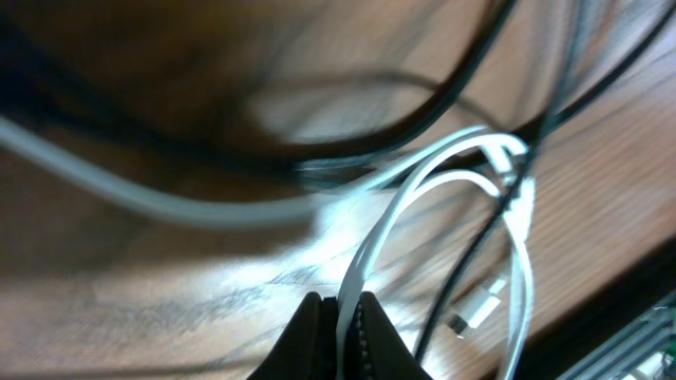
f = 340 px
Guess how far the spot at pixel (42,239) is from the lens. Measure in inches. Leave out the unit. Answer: 3
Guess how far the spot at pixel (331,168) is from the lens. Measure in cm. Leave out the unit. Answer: 11
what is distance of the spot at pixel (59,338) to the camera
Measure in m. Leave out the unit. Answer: 0.10
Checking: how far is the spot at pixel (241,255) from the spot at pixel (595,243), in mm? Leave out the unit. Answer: 182
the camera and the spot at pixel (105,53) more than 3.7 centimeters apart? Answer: yes
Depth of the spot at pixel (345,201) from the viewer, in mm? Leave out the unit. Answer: 114
